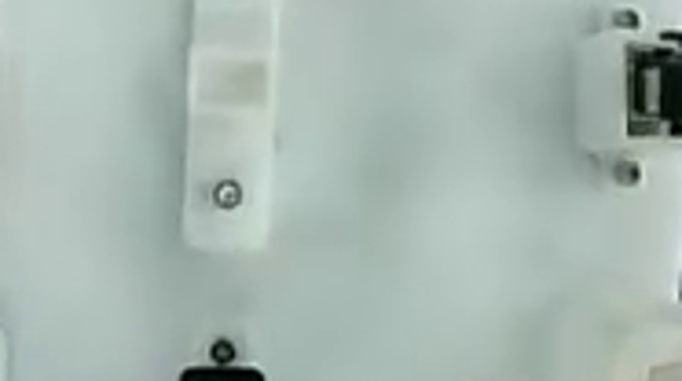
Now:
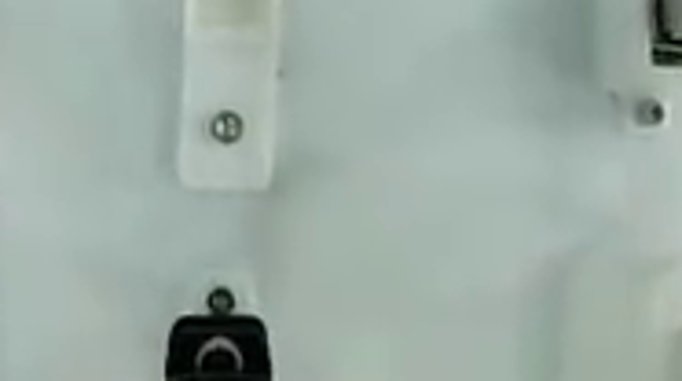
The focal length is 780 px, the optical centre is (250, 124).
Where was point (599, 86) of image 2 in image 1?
[579, 146]
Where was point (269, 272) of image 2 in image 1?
[268, 323]
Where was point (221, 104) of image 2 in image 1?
[222, 173]
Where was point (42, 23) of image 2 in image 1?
[55, 94]
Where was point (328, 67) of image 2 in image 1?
[323, 136]
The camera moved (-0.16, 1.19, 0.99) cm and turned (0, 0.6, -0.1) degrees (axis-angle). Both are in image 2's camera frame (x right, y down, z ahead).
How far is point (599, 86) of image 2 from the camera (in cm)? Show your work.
Same point in image 1: (579, 146)
Lens distortion: too large to triangulate
Depth ≈ 13.3 cm
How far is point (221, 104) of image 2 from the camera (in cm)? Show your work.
Same point in image 1: (222, 173)
Lens distortion: small
With the camera's turn undone = (222, 173) rotated by (0, -0.6, 0.1) degrees = (214, 173)
Parallax in y = 173 - 104 = 69 px
Pixels from centre = 173 - 124 = 49 px
Depth = (focal length · move down - pixels from centre · move ahead) / parallax = (780 · 1.19 - 49 · 0.99) / 69 = (928.2 - 48.51) / 69 = 879.69 / 69 = 12.7 cm
